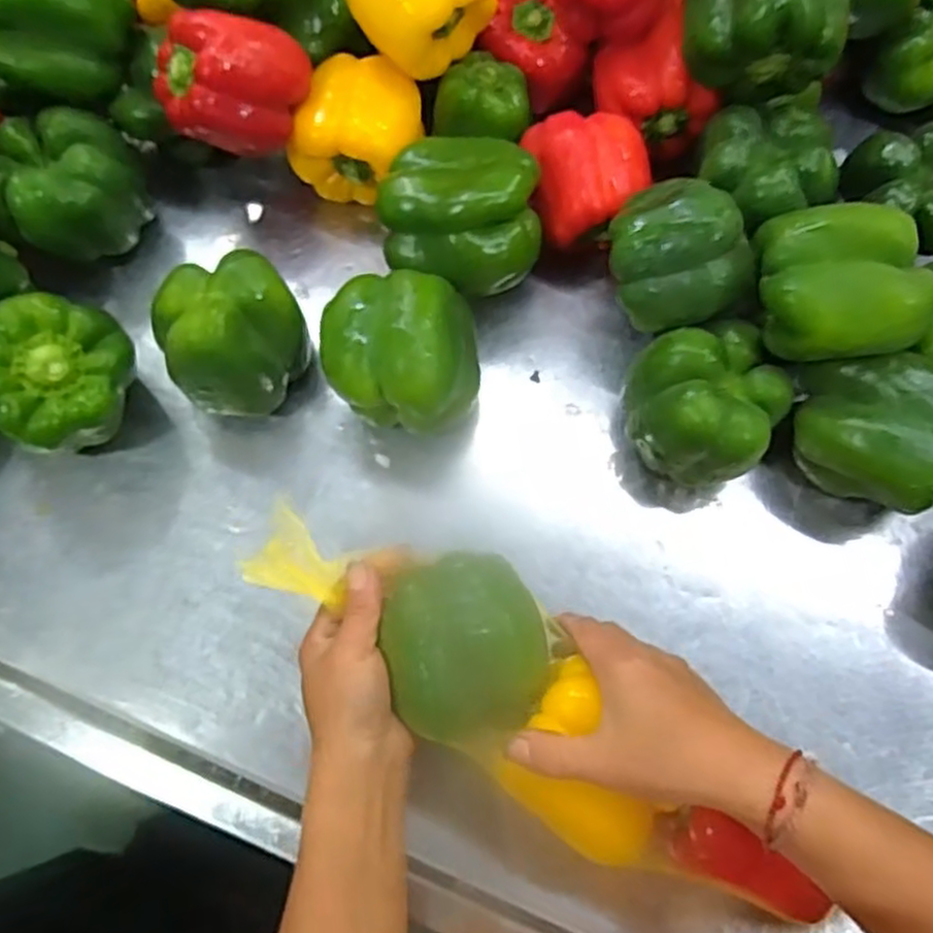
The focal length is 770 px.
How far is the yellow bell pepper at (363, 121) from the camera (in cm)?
58.2
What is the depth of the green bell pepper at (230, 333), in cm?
52.0
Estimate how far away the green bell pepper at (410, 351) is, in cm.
51.8
